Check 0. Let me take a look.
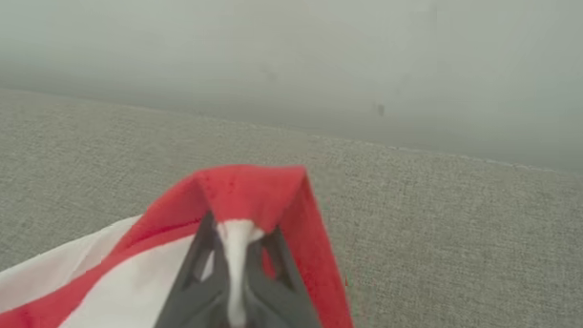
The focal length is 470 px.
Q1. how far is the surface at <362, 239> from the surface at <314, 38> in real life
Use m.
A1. 0.225 m.

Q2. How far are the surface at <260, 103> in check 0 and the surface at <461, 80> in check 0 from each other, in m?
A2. 0.170 m.

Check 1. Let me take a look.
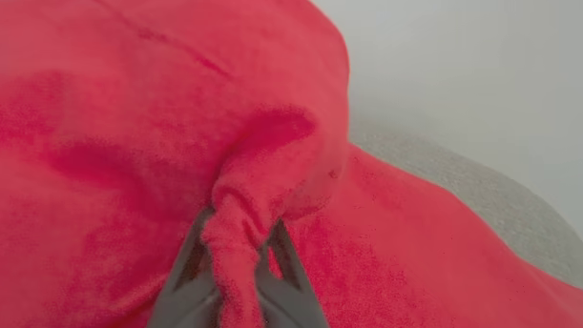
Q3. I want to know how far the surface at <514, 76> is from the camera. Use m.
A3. 0.425 m.

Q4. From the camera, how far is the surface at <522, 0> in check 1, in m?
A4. 0.381 m.

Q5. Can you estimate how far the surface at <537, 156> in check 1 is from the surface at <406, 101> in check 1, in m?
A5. 0.144 m.

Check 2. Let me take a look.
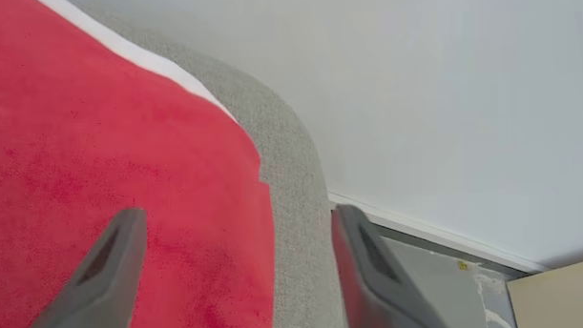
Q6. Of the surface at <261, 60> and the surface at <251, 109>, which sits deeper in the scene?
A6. The surface at <261, 60>.

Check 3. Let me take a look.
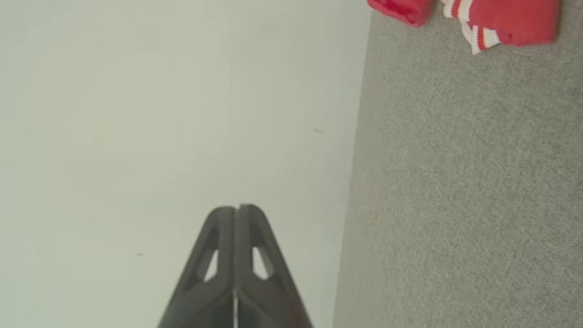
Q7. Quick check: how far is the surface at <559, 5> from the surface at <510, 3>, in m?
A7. 0.017 m.

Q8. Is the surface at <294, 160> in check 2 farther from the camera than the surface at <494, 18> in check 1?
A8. No.

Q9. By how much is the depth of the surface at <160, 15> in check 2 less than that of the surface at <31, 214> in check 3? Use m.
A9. 0.173 m.

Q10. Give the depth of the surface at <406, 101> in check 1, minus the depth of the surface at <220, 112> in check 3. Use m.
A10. -0.132 m.

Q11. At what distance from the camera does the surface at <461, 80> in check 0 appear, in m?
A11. 0.360 m.

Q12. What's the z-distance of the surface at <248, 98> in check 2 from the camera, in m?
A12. 0.317 m.

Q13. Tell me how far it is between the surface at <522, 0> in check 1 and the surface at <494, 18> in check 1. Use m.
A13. 0.022 m.

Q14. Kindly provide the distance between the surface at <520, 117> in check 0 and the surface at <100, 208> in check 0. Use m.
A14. 0.307 m.

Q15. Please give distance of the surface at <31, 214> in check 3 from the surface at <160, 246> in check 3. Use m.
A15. 0.177 m.

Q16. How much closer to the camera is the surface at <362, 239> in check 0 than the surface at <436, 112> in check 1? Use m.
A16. 0.275 m.

